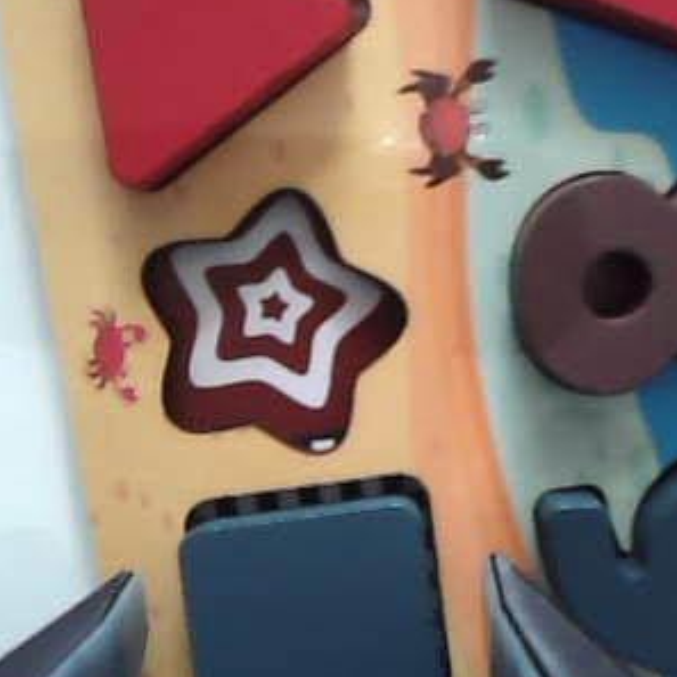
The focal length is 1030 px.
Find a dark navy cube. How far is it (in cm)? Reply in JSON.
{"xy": [317, 630], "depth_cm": 13.8}
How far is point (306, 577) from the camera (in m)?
0.14
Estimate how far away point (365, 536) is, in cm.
13.6
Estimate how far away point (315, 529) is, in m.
0.14
